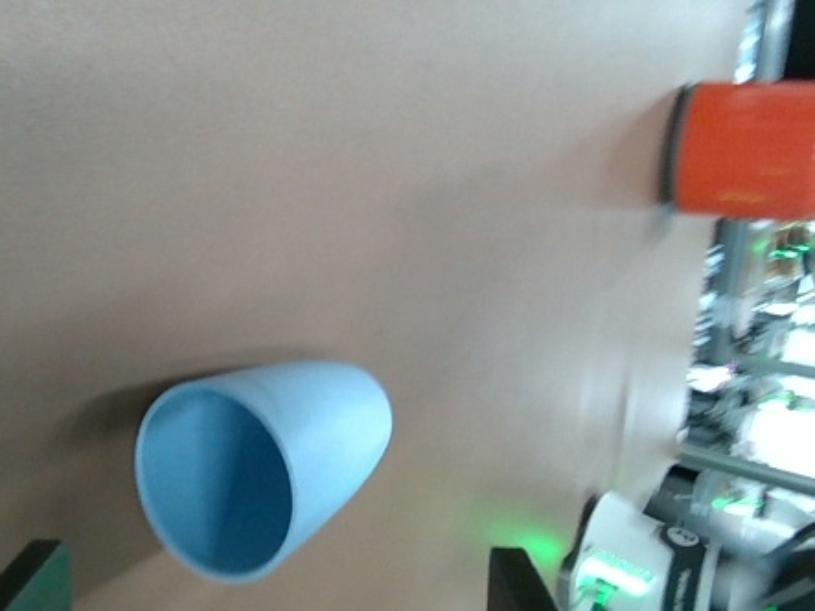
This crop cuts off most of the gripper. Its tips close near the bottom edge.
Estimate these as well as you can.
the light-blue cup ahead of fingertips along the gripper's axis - 16.9 centimetres
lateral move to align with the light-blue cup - 2.4 centimetres to the left
